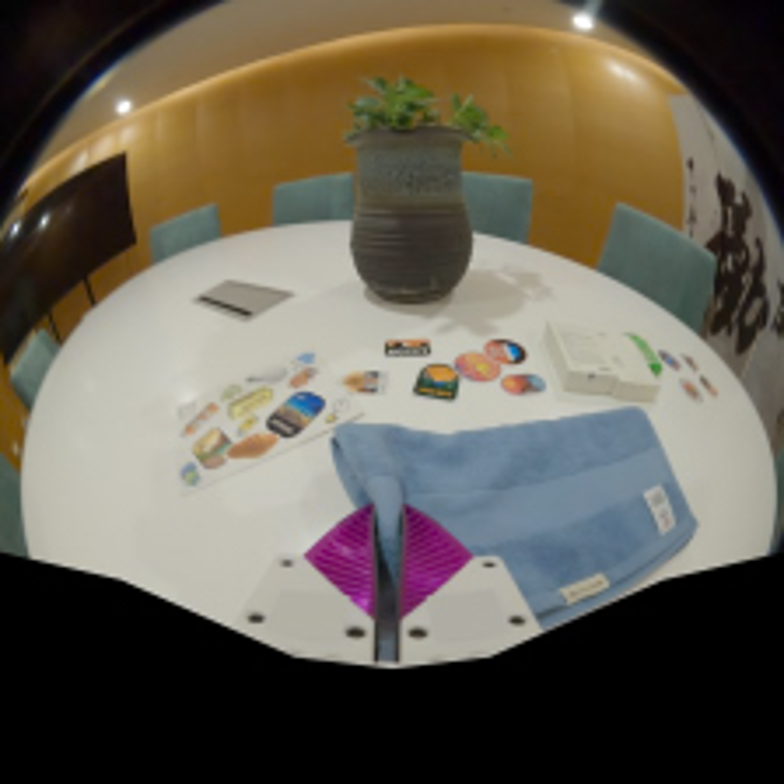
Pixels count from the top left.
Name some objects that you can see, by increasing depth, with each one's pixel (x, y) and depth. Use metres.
- white box: [593, 362]; 0.313 m
- sticker sheet: [271, 411]; 0.318 m
- round sticker: [526, 383]; 0.333 m
- round sticker: [477, 365]; 0.359 m
- round sticker: [505, 351]; 0.380 m
- dark ceramic vase: [411, 232]; 0.383 m
- gray notebook: [236, 299]; 0.567 m
- teal chair: [498, 204]; 1.087 m
- teal chair: [194, 229]; 1.293 m
- teal chair: [327, 197]; 1.323 m

